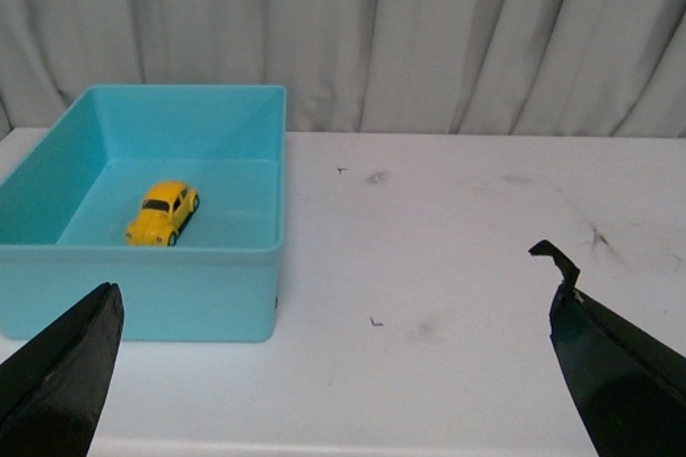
Q: Is the fingertip distance to the yellow toy car shorter than 800mm? Answer in JSON.
A: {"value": true}
